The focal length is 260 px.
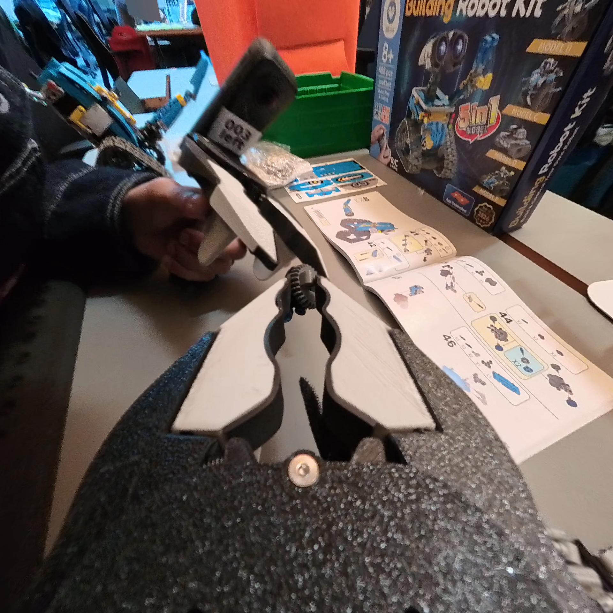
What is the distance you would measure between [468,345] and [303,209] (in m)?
0.289

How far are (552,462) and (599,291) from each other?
208 mm

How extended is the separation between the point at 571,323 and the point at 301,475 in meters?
0.317

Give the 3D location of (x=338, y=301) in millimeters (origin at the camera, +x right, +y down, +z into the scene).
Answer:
(14, -2, 111)

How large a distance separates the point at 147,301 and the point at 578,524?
0.373m

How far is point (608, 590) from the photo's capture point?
0.131 metres

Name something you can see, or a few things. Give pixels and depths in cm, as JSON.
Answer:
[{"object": "plastic bag", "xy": [275, 166], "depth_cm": 40.5}, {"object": "green bin", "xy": [331, 112], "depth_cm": 48.0}, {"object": "kit box", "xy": [464, 99], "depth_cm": 30.8}, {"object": "sticker sheet", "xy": [335, 180], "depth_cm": 45.6}, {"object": "open instruction booklet", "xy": [464, 315], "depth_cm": 24.1}]

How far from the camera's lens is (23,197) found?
20.2 cm

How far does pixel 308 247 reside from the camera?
0.194 meters

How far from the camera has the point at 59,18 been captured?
293.5cm

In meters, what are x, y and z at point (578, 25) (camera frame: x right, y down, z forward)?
(0.216, -0.222, 0.203)

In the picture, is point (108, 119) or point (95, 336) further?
point (108, 119)

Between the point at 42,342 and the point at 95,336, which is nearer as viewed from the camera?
the point at 42,342

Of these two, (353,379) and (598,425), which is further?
(598,425)

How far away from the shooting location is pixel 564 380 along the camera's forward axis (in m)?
0.205

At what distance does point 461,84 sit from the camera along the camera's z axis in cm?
30.5

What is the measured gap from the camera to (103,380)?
21.4 centimetres

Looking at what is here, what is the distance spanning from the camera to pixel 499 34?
253mm
